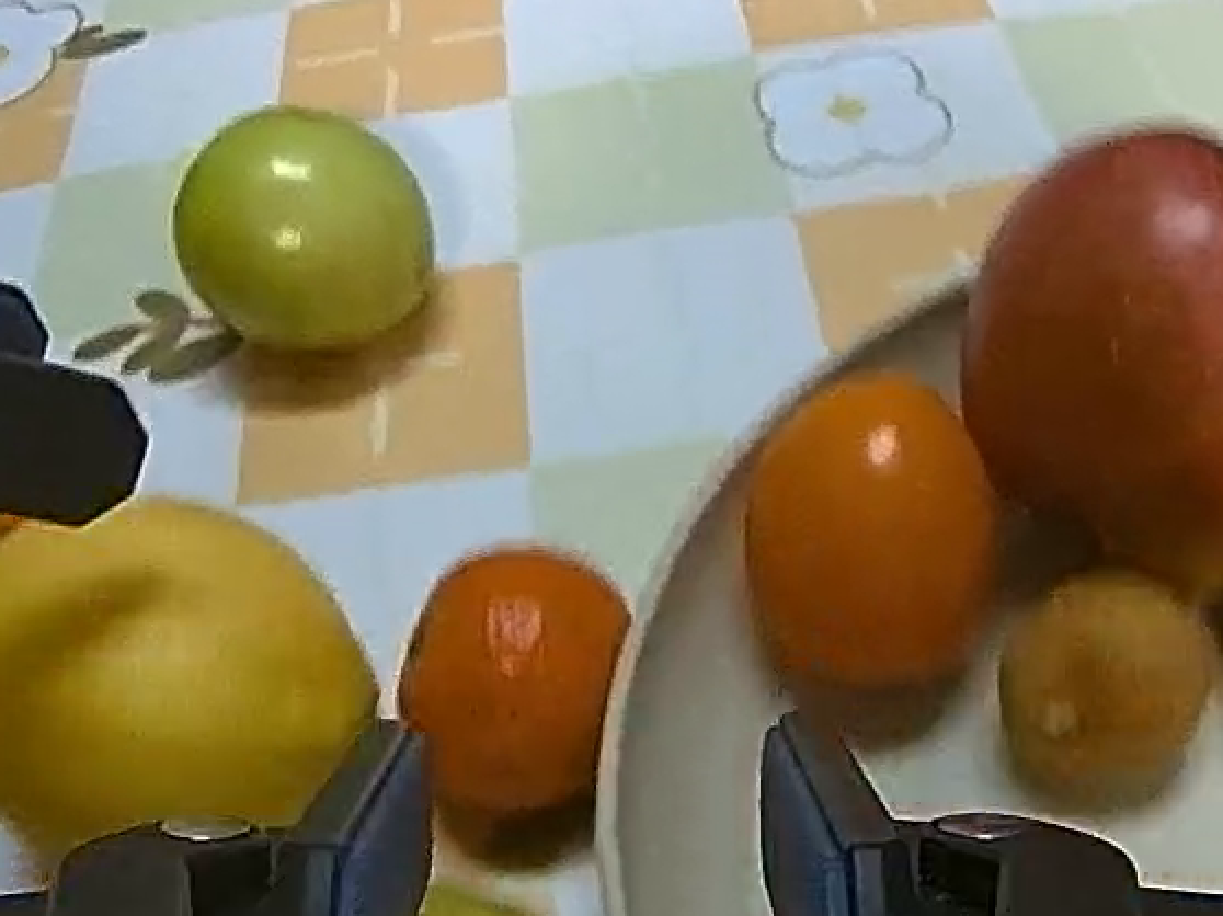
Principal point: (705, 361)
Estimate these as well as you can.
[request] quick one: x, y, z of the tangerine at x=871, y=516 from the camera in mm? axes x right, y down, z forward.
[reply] (36, 19, 216)
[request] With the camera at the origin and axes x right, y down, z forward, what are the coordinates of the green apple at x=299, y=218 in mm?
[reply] (-53, -27, 289)
